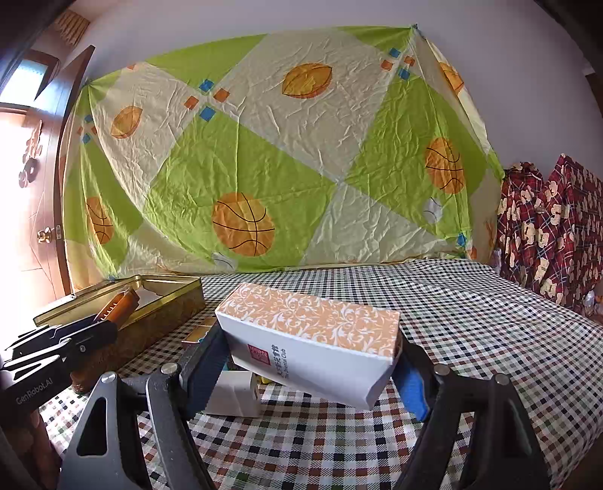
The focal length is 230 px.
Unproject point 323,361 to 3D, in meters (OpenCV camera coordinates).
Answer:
(0.007, 0.039, 0.082)

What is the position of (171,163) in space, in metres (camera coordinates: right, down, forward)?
(-0.349, -0.255, 0.500)

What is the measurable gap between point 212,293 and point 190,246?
0.188 metres

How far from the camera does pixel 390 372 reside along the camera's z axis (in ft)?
0.246

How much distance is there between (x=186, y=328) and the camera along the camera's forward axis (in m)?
0.294

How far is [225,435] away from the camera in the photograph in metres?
0.123

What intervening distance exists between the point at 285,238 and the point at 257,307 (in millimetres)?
456

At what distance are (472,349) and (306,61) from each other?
28.13 inches

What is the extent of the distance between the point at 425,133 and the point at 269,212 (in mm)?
469

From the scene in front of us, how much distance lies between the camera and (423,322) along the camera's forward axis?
0.268 m

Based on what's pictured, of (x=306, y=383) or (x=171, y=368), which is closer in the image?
(x=171, y=368)

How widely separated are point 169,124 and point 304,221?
0.473 m

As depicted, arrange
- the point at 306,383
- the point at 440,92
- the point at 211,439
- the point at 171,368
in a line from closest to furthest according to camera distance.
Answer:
the point at 171,368 → the point at 306,383 → the point at 211,439 → the point at 440,92

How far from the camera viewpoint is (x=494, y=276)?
1.280 feet

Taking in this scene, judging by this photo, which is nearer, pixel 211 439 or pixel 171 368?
pixel 171 368

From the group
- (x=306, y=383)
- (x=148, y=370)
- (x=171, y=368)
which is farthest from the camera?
(x=148, y=370)

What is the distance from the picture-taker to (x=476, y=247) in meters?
0.525

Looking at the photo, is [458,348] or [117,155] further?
[117,155]

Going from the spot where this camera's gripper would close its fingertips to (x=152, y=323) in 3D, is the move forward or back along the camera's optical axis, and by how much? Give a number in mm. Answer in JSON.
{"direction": "forward", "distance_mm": 118}

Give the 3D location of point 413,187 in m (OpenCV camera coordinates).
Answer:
(0.278, -0.183, 0.522)

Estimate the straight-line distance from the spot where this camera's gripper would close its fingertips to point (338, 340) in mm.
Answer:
52

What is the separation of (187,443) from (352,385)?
6.5cm

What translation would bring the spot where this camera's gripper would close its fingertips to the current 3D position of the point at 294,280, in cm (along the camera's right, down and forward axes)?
(-2.3, 0.8, 37.7)

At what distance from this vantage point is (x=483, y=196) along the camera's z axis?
53.9 cm

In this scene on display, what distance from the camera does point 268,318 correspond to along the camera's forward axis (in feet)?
0.298

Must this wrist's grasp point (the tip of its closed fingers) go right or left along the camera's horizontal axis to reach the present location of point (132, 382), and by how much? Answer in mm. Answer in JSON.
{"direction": "left", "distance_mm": 67}

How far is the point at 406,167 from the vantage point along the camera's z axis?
51.4 centimetres
